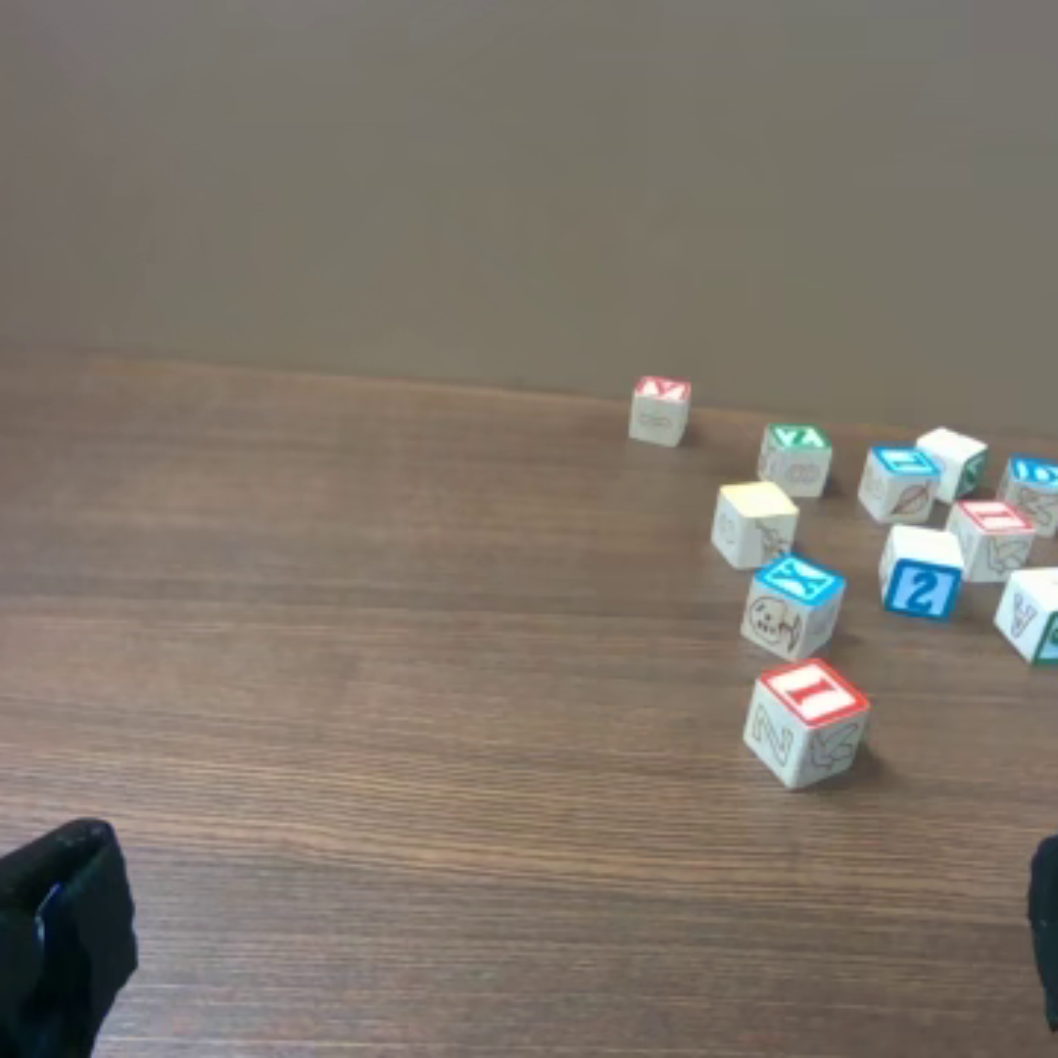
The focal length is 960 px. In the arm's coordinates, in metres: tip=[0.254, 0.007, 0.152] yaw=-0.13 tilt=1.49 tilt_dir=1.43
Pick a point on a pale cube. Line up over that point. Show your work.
Pale cube: at (809, 709)
Going straight down, the gripper lands: below the picture
Gap right in the picture ~ 0.087 m
Gap up in the picture ~ 0.188 m
Picture right, in the arm's axes = (cos(yaw), sin(yaw)) = (cos(-0.13), sin(-0.13)) = (0.992, -0.130)
Picture up, in the arm's axes = (-sin(yaw), cos(yaw)) = (0.130, 0.992)
Move = gap right * picture right + gap up * picture up = 0.087 * (0.992, -0.130) + 0.188 * (0.130, 0.992) = (0.111, 0.175) m
Goal = tip + move = (0.254, 0.007) + (0.111, 0.175) = (0.365, 0.182) m
Distance to move = sqrt(0.111**2 + 0.175**2) = 0.207 m
Lined up already (within 0.02 m)? 0.207 >= 0.02, so no
